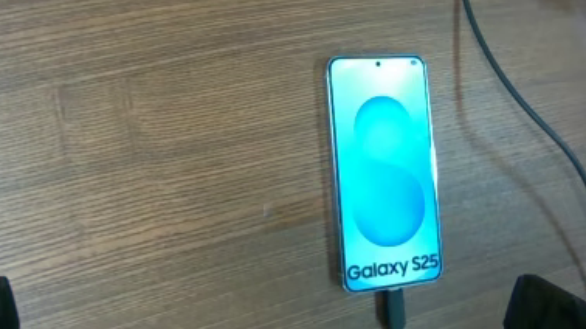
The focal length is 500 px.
1. How far is the phone from where the picture was taken in centimeters?
32.3 cm
2. How long would the phone be if I held it up to a ruler in centimeters?
14.5 cm
